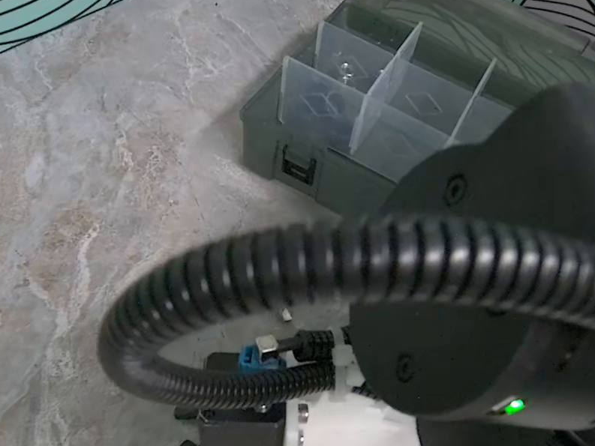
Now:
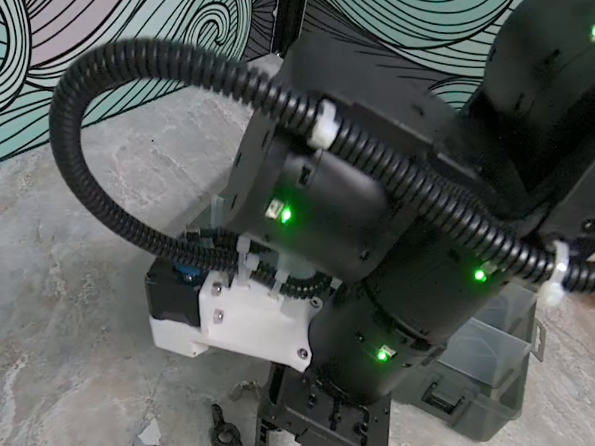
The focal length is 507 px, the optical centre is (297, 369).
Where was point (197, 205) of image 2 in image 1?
[265, 74]
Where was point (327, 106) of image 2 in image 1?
moved
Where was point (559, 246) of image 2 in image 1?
moved
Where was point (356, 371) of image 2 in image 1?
moved
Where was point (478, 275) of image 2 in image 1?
moved
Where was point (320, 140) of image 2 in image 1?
moved
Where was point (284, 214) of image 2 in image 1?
moved
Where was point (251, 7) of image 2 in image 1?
out of view
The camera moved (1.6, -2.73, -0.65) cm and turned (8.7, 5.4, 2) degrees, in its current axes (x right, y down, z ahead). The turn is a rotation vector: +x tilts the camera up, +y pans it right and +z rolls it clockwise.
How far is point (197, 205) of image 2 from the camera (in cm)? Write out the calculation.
Same point in image 1: (265, 74)
Lens distortion: small, but non-square pixels can throw off triangulation
Depth by eye ≈ 51.9 cm
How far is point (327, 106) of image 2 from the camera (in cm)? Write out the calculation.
Same point in image 1: it moved, so can't triangulate
Depth by eye ≈ 15.7 cm
